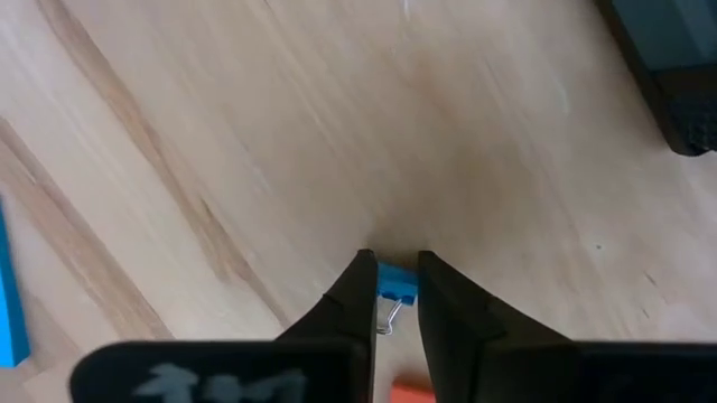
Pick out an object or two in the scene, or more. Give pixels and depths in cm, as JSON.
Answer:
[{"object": "small blue binder clip", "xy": [394, 283], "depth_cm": 10.6}]

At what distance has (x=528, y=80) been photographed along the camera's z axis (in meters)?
0.089

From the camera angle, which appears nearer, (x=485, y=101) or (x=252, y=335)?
(x=485, y=101)

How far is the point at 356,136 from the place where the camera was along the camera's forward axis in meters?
0.100

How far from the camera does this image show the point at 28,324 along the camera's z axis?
0.144 meters

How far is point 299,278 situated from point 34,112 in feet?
0.325

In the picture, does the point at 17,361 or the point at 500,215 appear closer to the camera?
the point at 500,215

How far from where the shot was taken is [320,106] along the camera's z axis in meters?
0.099

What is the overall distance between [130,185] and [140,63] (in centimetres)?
3.9

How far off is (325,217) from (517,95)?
0.203 ft

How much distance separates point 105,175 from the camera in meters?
0.117

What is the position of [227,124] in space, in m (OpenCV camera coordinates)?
(-0.038, -0.023, 0.105)

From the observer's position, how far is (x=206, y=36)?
0.098 m

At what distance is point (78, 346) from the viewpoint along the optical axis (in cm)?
14.3

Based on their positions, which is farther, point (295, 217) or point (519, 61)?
point (295, 217)

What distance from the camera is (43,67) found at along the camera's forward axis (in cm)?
10.8

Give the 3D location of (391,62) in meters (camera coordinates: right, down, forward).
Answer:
(0.008, -0.036, 0.093)

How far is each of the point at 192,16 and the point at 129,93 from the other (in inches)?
1.21
